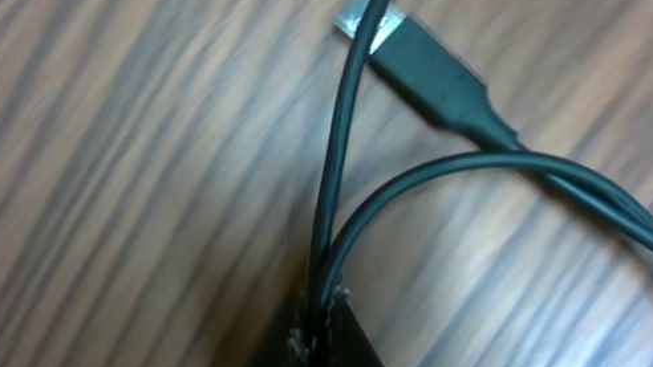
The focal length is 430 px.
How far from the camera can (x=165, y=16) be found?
0.104 meters

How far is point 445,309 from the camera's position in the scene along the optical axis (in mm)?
100

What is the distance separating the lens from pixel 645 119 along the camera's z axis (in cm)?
10.3

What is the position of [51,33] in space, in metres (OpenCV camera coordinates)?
(-0.068, -0.037, 0.104)

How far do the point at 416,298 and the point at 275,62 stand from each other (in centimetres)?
6.5

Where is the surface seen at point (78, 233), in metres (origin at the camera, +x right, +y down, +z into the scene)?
(-0.059, 0.012, 0.102)

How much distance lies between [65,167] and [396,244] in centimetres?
8.1

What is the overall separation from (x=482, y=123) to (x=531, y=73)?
21 mm

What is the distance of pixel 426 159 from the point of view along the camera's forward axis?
0.335 ft

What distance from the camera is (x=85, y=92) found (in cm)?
10.3

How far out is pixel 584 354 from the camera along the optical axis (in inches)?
3.93

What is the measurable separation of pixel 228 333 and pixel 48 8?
0.091 meters

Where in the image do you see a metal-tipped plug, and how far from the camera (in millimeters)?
[422,60], 98 millimeters

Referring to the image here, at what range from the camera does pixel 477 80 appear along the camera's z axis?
99mm

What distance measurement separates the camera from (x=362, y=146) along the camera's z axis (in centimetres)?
10.2
